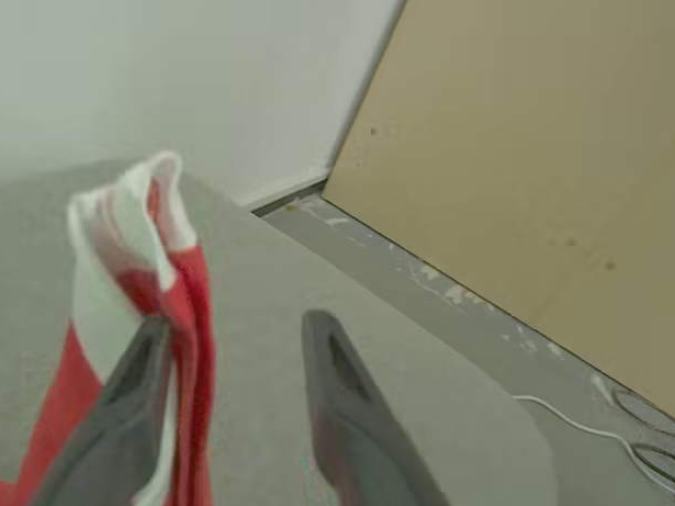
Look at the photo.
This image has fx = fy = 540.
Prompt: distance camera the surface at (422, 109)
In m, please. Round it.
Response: Around 1.3 m

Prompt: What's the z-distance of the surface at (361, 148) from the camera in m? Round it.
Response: Around 1.4 m

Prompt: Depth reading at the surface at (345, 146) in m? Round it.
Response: Around 1.4 m

